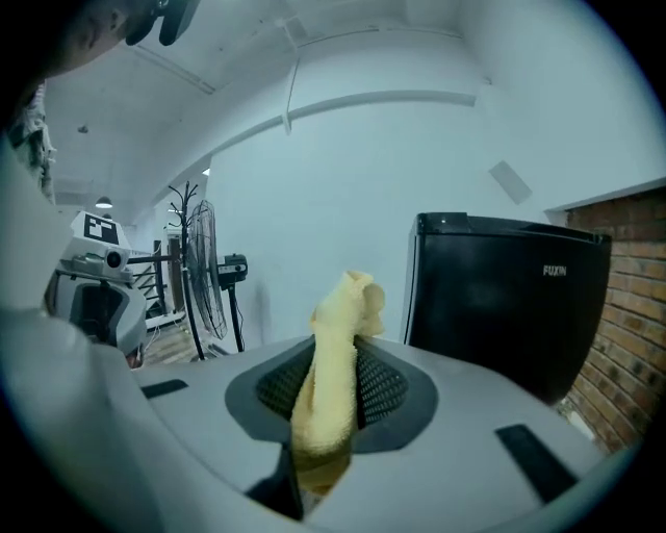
In the comparison between the cloth at pixel column 330, row 364 and the surface at column 309, row 228, the closer to the camera is the cloth at pixel column 330, row 364.
From the camera's viewpoint, the farther of the surface at column 455, row 141 and the surface at column 256, row 311 is the surface at column 256, row 311.
The direct distance between the cloth at pixel column 330, row 364 and the surface at column 256, row 311 works out to 49in.
The Euclidean distance from the surface at column 350, row 402 to the surface at column 307, row 259 measures 34in.
From the lens, the surface at column 307, row 259 is about 37in away.
